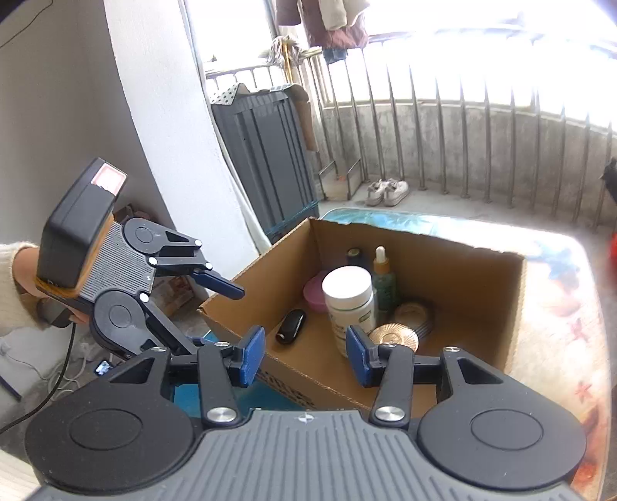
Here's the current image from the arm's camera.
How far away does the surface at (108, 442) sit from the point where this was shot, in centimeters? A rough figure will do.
I'd say 4 centimeters.
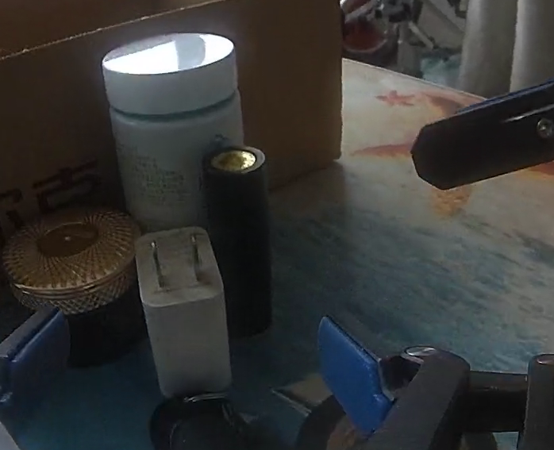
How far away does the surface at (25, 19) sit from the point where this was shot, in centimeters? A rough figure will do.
I'd say 39 centimeters.
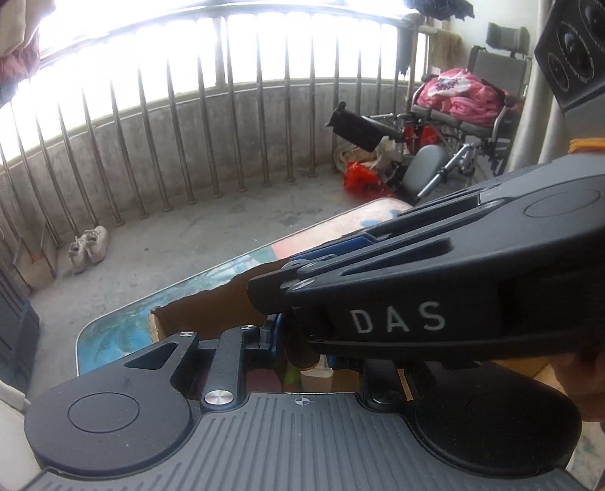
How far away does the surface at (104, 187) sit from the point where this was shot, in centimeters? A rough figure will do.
I'd say 123 centimeters.
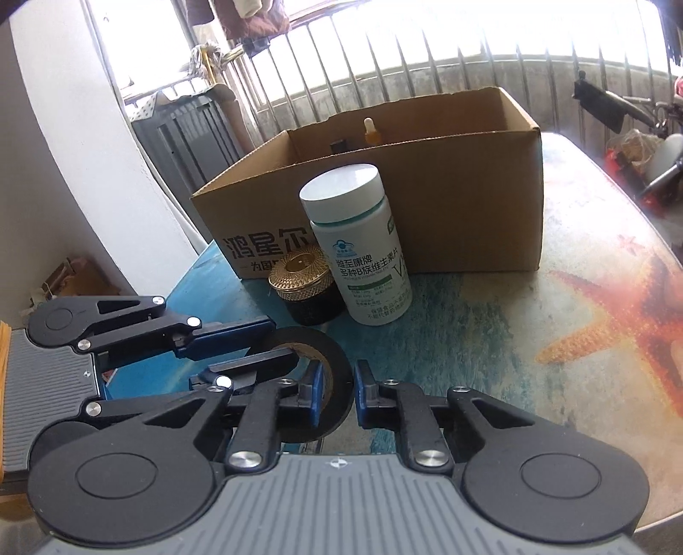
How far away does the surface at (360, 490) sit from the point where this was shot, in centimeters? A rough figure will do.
I'd say 5 centimeters.
